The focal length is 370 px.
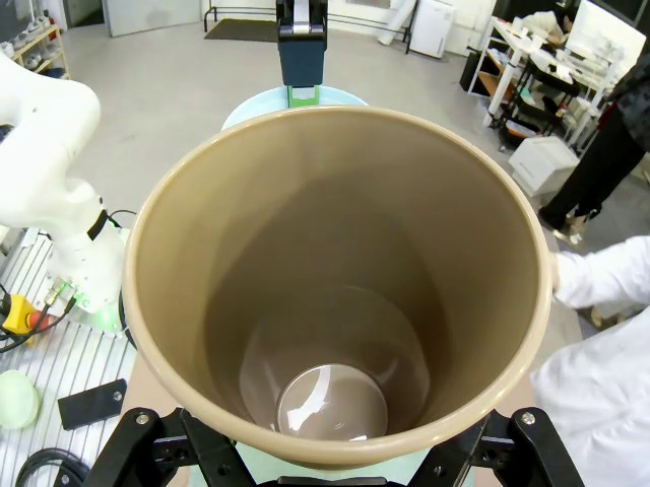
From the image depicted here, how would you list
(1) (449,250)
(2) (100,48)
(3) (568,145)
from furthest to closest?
(2) (100,48), (3) (568,145), (1) (449,250)

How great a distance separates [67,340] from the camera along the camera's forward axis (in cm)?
57.6

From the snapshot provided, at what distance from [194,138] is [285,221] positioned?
2.189 metres

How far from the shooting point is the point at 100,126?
2067 mm

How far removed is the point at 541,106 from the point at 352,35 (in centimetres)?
204.5

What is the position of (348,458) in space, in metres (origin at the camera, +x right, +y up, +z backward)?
(0.004, -0.038, -0.061)

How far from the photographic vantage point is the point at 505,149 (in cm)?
240.2

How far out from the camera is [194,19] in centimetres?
321.4

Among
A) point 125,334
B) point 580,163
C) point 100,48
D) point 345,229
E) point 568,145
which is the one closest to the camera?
point 345,229

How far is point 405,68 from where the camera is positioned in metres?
2.944

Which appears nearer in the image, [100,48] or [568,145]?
[568,145]

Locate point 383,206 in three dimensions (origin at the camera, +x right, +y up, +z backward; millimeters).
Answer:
(20, 17, -135)

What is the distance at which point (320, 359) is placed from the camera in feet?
0.568

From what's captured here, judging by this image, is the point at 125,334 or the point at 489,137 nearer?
the point at 125,334

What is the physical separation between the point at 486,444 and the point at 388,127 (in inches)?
4.05

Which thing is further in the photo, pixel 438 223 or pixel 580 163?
pixel 580 163

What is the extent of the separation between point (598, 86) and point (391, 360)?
9.709 ft

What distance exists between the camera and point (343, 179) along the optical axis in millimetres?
131

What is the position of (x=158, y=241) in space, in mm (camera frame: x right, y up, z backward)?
(-46, 3, -93)

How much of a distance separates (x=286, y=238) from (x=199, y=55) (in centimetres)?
327.8

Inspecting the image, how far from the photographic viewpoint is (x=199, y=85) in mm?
2430

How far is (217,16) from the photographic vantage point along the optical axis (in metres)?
3.211

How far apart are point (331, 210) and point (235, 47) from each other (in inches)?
132.57
